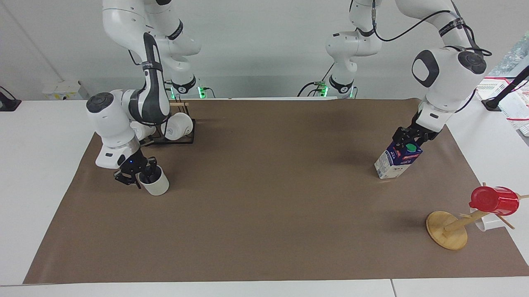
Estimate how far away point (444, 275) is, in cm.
80.5
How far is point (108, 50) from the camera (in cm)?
167.2
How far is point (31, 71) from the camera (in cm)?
175.1
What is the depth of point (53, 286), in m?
0.76
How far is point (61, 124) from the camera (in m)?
1.13
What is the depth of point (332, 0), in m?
1.48
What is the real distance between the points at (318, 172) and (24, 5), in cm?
185.0
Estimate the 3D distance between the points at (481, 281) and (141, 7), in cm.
132.5
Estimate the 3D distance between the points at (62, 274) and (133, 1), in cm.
84.1
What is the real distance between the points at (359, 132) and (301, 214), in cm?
48.1
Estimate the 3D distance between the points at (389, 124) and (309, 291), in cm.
80.1
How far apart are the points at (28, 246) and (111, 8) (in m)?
0.80
